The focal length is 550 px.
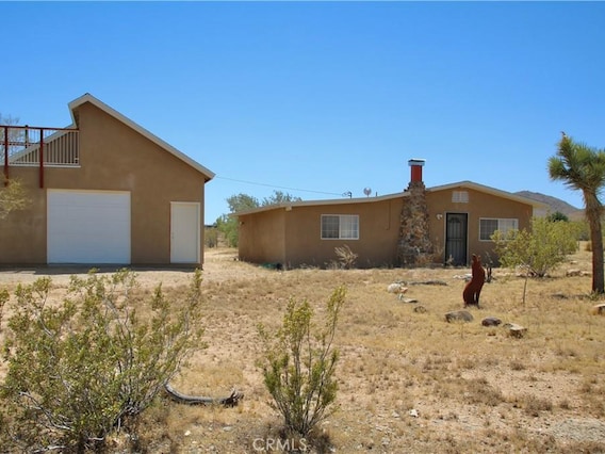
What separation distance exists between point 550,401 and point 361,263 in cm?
1623

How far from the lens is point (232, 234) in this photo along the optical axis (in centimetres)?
3668

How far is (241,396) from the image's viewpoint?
537 cm

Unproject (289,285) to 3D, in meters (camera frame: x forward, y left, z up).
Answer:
(13.79, 0.34, -1.46)

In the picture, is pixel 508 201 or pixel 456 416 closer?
pixel 456 416

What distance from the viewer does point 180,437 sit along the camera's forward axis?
4.47 meters

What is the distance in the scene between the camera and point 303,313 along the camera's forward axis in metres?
4.55

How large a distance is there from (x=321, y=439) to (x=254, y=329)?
4.30 meters

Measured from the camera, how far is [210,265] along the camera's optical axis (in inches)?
829

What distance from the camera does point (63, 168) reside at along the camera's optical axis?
17.2m

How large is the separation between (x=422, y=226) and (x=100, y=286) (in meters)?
18.6

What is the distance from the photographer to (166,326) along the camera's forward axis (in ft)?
15.5

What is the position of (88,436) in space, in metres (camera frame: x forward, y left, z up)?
(4.12, 1.61, -1.58)

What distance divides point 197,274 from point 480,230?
20.0 meters

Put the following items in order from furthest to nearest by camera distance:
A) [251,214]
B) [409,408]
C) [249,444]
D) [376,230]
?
[251,214], [376,230], [409,408], [249,444]

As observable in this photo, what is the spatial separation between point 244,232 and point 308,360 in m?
22.0

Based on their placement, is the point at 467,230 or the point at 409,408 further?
the point at 467,230

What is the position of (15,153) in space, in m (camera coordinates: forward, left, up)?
(17.15, 9.05, 2.30)

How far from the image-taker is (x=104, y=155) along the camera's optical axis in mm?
17544

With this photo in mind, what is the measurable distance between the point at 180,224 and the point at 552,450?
15.4 meters

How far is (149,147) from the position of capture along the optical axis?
705 inches

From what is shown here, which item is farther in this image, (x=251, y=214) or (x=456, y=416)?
(x=251, y=214)

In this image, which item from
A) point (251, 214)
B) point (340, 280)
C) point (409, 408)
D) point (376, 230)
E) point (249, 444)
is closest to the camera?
point (249, 444)
